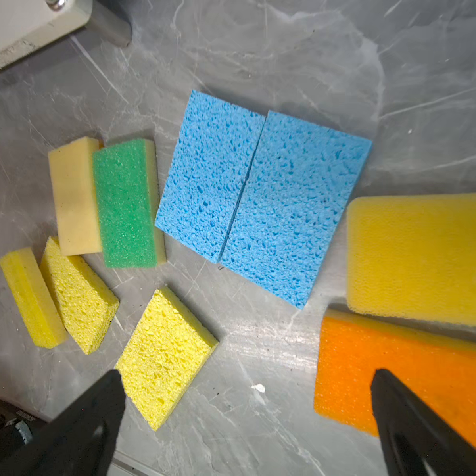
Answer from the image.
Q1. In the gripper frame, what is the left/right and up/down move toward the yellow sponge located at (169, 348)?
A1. Left 7.2 centimeters, then down 12.4 centimeters

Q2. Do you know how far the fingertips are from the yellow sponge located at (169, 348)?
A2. About 18.9 centimeters

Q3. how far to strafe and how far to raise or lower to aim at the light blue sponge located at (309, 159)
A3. Right 4.7 centimeters, then up 4.4 centimeters

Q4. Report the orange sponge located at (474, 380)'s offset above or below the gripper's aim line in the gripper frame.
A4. Down 5.5 centimeters

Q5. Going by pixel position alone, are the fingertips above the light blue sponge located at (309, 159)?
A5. No

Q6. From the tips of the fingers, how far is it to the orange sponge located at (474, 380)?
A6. About 15.0 centimeters

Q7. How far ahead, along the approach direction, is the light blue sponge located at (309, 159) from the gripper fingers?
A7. About 12.8 centimeters

